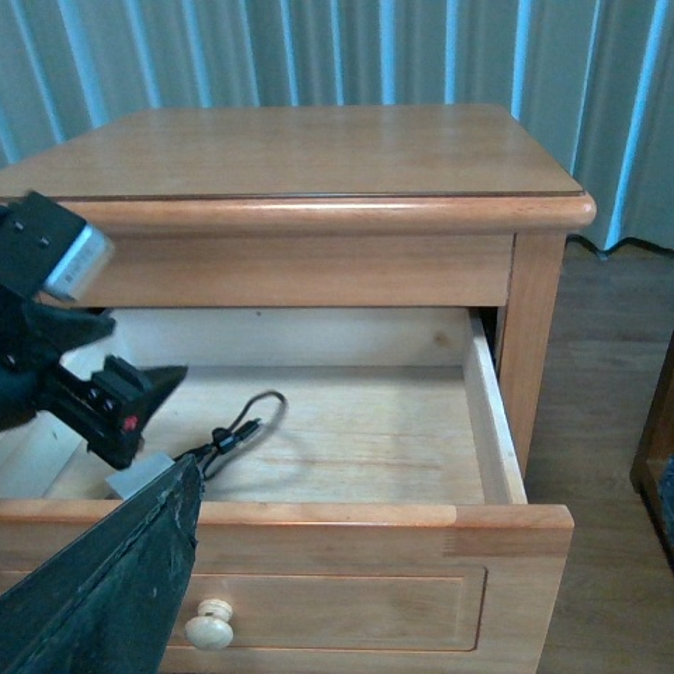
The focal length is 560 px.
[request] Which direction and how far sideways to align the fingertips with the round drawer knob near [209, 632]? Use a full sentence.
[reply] The lateral move that lines the hand up with the round drawer knob near [209, 632] is 3.7 in to the left.
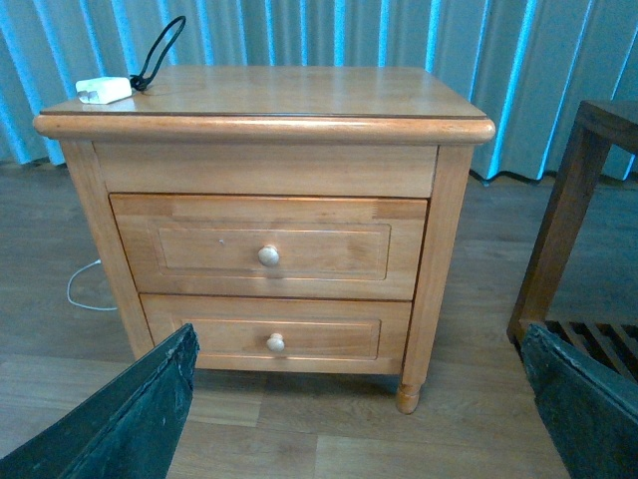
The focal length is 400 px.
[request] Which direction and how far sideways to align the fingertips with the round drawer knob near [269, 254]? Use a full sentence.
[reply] The lateral move that lines the hand up with the round drawer knob near [269, 254] is 2.8 in to the left.
